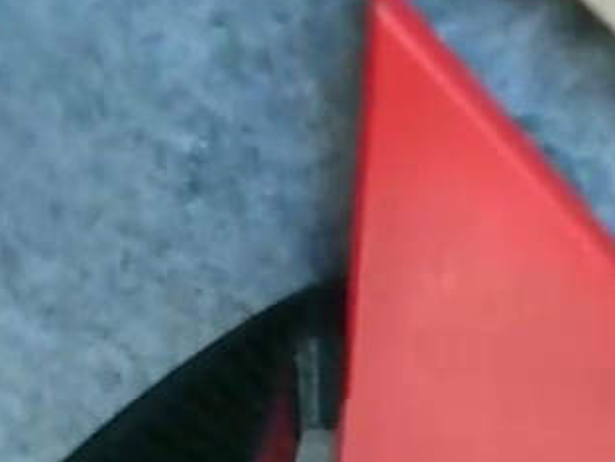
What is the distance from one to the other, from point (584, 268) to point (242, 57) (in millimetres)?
44

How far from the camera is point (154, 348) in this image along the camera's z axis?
0.405 feet

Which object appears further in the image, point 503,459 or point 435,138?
point 503,459

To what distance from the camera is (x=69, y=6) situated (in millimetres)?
95

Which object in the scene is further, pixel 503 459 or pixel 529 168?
pixel 503 459

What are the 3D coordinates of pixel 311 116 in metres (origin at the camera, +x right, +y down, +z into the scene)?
(0.000, -0.013, 0.099)

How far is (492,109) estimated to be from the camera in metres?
0.091

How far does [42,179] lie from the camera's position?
109 millimetres

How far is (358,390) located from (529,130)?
38mm

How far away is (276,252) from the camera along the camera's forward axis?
0.364 ft

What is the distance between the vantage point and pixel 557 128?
0.314 feet

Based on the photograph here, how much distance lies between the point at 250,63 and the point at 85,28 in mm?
18

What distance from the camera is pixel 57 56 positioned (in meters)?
0.099

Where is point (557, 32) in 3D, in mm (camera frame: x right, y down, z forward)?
(26, -21, 89)

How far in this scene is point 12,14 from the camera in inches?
3.80

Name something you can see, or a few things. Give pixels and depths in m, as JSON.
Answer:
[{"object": "lone triangle", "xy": [480, 327], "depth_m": 0.103}]

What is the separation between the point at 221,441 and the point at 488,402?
3.4 centimetres
